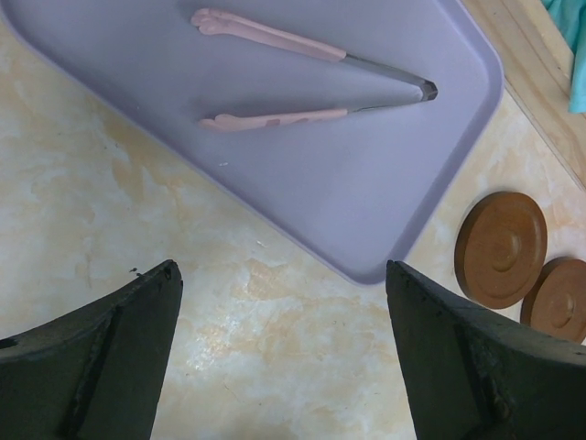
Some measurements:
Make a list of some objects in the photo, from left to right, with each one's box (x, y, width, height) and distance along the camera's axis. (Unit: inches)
pink tongs: [191, 8, 247, 124], 8.9 in
brown round lid: [455, 192, 93, 117], 14.2 in

